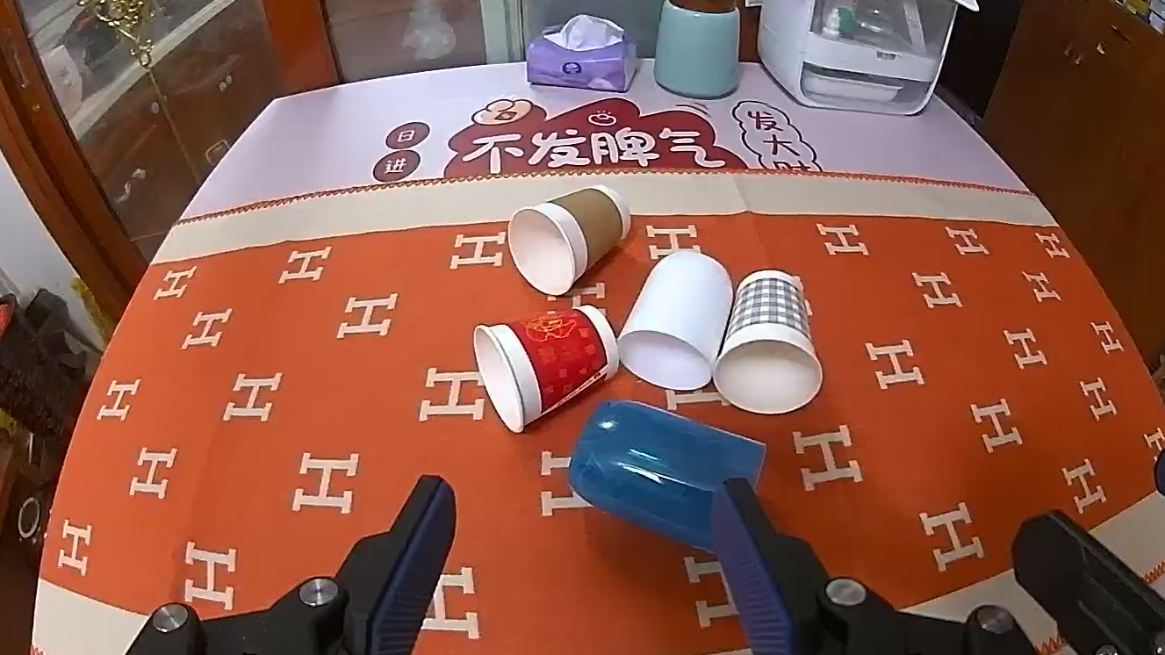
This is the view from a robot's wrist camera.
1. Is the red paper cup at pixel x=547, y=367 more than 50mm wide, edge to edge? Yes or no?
yes
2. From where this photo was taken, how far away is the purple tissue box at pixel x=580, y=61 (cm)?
64.0
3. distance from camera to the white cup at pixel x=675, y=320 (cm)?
35.3
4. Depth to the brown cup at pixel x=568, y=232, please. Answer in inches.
15.5
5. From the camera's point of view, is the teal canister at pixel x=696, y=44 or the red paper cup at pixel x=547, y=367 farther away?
teal canister
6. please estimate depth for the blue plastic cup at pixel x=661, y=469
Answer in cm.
28.6
